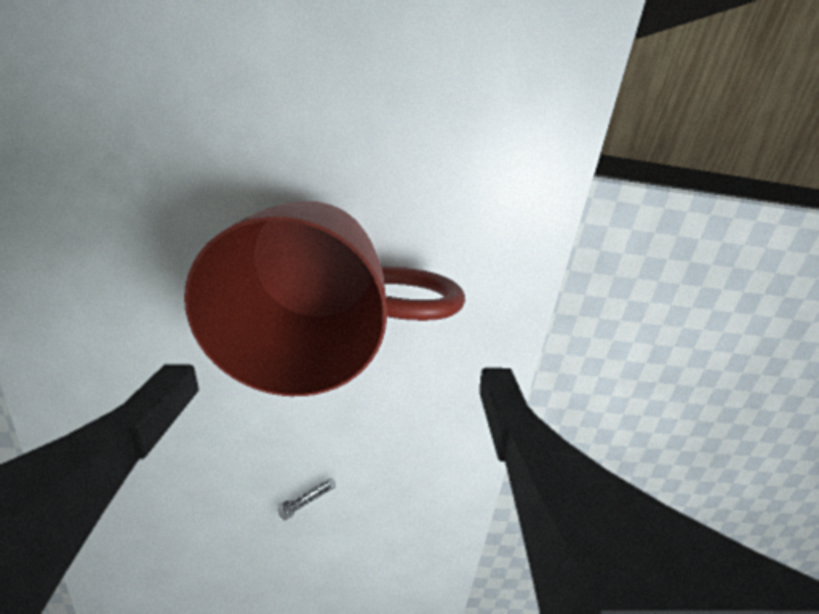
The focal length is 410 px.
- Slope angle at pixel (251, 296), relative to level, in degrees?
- Around 82°.
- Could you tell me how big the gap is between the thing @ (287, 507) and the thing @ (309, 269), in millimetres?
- Around 128 mm.
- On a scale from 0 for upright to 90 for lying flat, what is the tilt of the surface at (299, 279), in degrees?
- Around 90°.
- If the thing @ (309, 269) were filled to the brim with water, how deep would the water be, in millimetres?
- Around 68 mm.
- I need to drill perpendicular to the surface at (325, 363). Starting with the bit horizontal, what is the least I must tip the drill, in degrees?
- Around 4°.
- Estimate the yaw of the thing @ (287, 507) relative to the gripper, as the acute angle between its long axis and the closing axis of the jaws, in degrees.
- Around 37°.
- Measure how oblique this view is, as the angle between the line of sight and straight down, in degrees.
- Around 25°.
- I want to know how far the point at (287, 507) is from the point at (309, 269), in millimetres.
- Around 189 mm.
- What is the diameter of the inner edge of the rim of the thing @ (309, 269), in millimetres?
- Around 79 mm.
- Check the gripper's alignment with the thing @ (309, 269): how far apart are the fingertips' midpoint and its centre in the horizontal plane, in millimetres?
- Around 30 mm.
